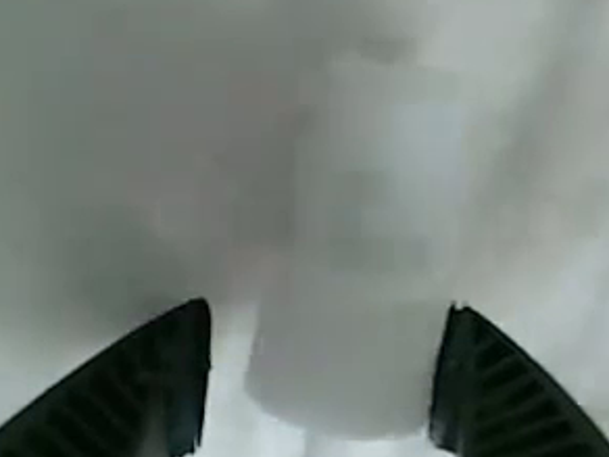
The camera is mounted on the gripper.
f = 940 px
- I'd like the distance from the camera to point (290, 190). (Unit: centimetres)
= 13.6
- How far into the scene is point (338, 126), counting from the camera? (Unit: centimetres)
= 12.9
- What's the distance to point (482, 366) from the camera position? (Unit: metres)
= 0.118
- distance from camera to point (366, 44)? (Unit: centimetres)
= 12.9
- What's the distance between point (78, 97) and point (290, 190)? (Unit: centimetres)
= 3.3
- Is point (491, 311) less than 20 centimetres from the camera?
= yes
